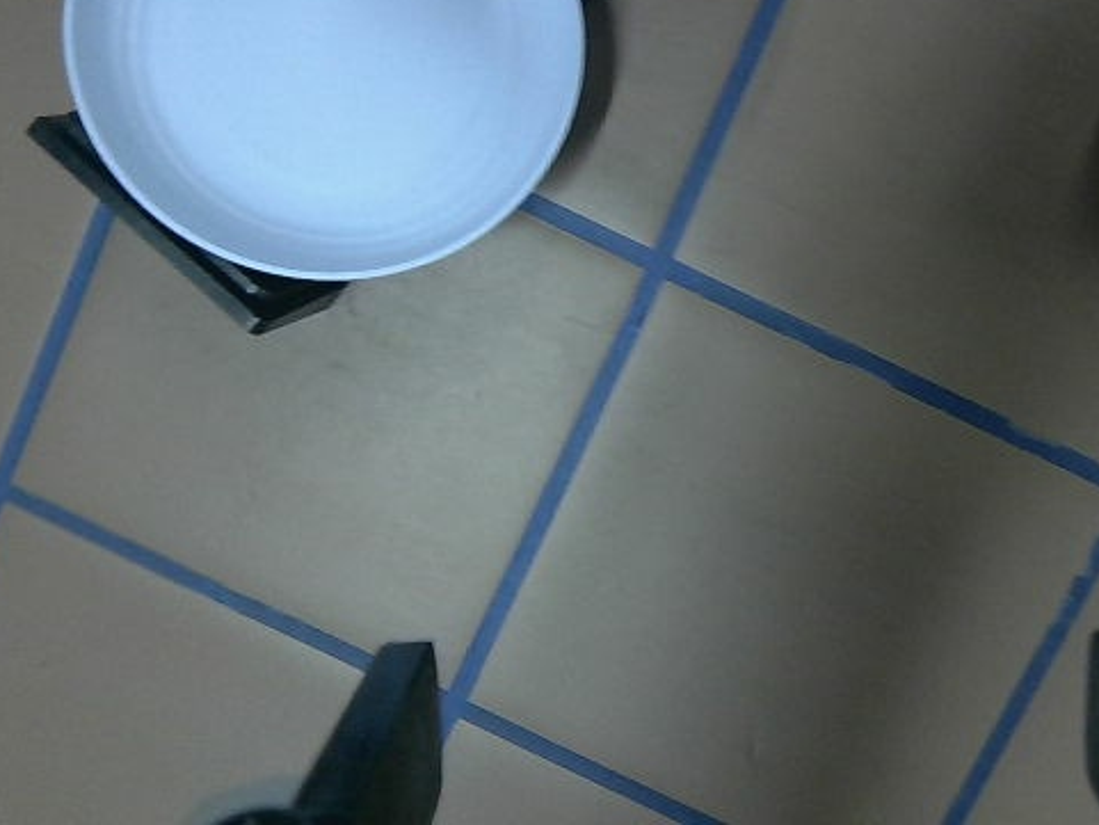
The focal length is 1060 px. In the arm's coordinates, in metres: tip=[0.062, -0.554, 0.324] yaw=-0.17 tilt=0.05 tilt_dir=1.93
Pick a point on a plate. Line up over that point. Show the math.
Plate: pixel (325, 46)
Where the gripper would land: (723, 351)
Gap right in the picture ≈ -0.169 m
Gap up in the picture ≈ 0.139 m
Picture right, in the arm's axes = (cos(yaw), sin(yaw)) = (cos(-0.17), sin(-0.17)) = (0.986, -0.169)
Picture up, in the arm's axes = (-sin(yaw), cos(yaw)) = (0.169, 0.986)
Move = gap right × picture right + gap up × picture up = -0.169 × (0.986, -0.169) + 0.139 × (0.169, 0.986) = (-0.143, 0.166) m
New position = tip + move = (0.062, -0.554) + (-0.143, 0.166) = (-0.081, -0.388) m
Distance to move = √((-0.143)² + 0.166²) = 0.219 m
Lined up already (within 0.02 m)? 0.219 ≥ 0.02, so no
